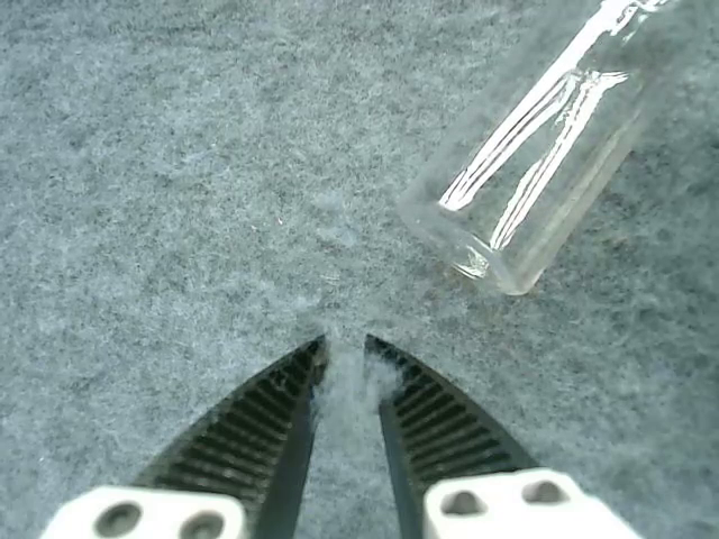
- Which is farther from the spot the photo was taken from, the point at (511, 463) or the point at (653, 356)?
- the point at (653, 356)
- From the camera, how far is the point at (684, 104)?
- 15.3 centimetres
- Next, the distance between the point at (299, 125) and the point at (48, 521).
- 15.2 centimetres
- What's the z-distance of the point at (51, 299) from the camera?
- 17.7 centimetres
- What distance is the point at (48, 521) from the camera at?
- 16.0 centimetres
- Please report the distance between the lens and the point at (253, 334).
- 16.2 centimetres
